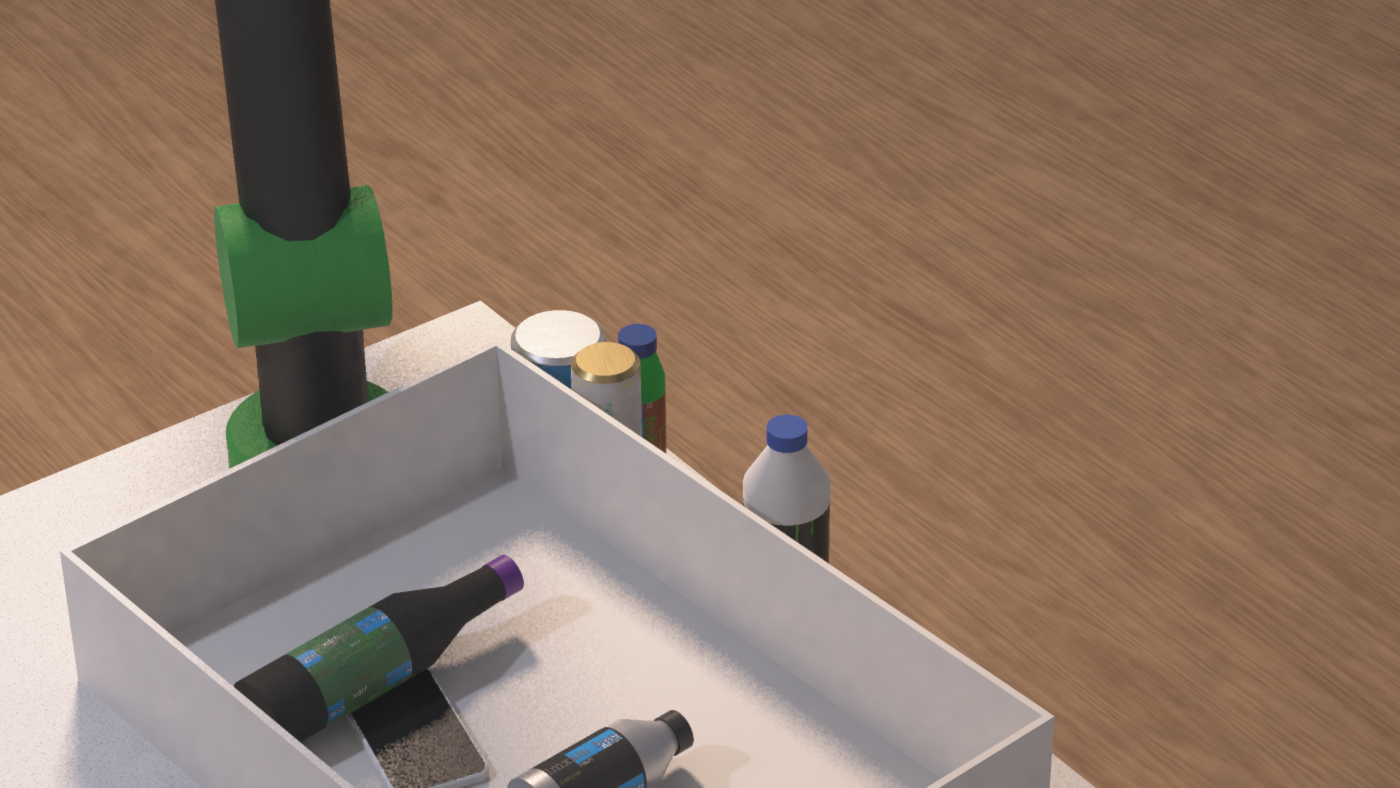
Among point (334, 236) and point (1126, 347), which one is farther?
point (1126, 347)

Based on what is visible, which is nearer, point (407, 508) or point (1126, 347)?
point (407, 508)

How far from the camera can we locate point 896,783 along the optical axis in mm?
2503

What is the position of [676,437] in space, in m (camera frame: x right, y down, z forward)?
(-0.029, 0.054, 4.363)

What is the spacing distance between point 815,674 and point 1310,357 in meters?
2.05

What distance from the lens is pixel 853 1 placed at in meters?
5.26

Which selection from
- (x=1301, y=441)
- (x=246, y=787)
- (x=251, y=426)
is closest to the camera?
(x=246, y=787)

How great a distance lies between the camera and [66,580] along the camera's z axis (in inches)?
100.40

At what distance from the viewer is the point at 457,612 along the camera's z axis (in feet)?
8.48

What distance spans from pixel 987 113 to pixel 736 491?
0.95 m

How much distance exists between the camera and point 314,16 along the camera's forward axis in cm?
262.0

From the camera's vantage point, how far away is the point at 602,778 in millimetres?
2440

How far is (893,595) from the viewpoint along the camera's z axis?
4106 millimetres

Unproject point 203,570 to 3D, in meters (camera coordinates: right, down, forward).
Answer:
(-0.369, 0.131, 2.637)

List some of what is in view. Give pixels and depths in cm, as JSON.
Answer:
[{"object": "phone", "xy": [418, 737], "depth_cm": 253.5}]

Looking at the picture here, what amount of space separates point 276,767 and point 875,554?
1840 millimetres

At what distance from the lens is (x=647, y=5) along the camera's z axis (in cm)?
525.3

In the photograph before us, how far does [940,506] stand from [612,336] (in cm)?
54.1
